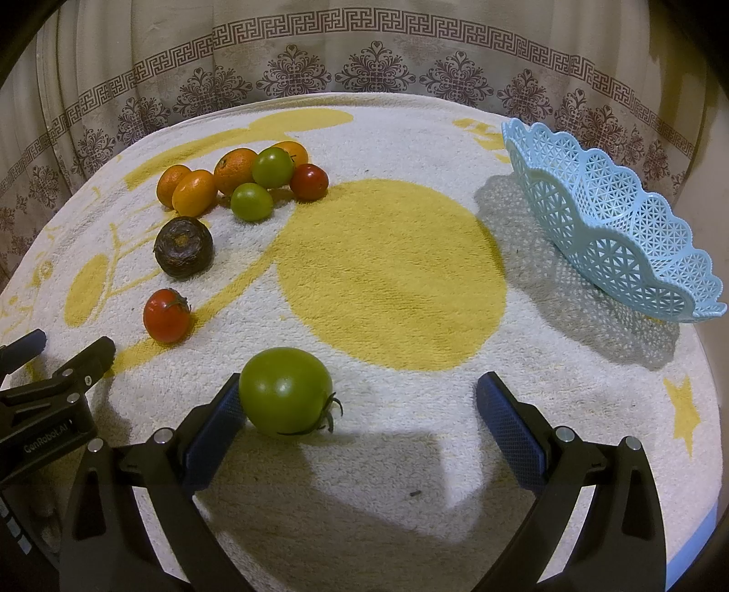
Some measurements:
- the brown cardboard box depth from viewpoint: not visible
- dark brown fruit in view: yes
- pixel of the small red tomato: <309, 182>
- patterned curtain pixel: <365, 59>
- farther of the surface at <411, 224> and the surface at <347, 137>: the surface at <347, 137>
